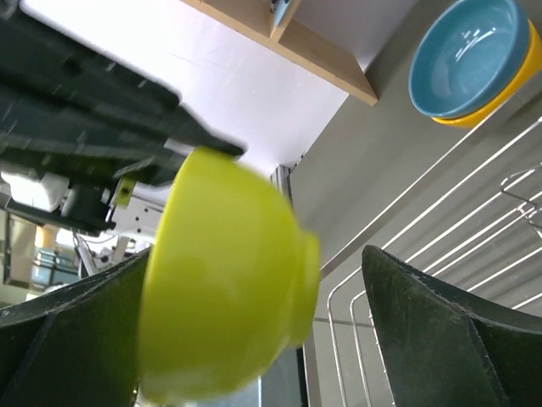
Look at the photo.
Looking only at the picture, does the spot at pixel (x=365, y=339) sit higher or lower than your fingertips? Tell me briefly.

In the picture, the spot at pixel (x=365, y=339) appears lower than the fingertips.

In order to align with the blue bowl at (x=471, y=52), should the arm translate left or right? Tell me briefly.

Right, no doubt.

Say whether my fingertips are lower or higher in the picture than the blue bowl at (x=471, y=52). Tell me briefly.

The fingertips are lower in the picture.

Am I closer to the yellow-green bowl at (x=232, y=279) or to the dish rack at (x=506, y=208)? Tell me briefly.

The yellow-green bowl is nearer.

